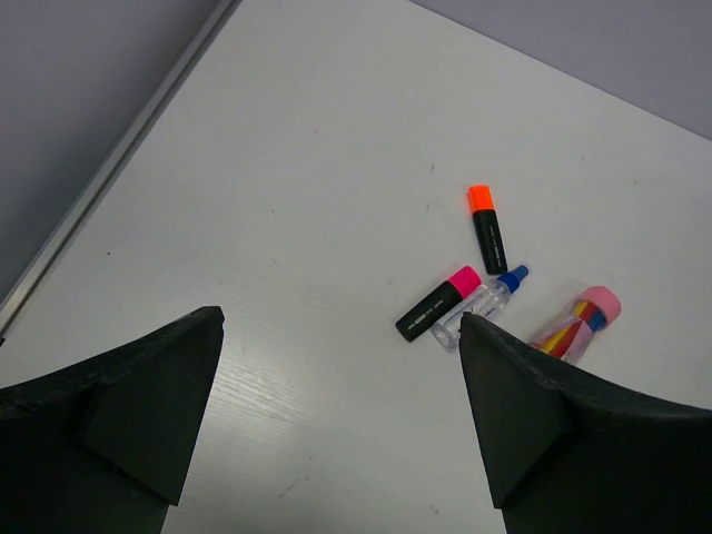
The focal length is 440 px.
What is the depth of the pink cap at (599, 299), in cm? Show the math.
Real size ≈ 4.0 cm
Edge pixels: (588, 289), (617, 316)
Size in the image = √((617 − 588)² + (316 − 289)²) = 40 px
Depth = focal length × real size / size in the image = 440 × 4.0 / 40 = 44.0 cm
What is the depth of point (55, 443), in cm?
6.7
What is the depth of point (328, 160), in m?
0.483
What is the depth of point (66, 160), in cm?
41.4
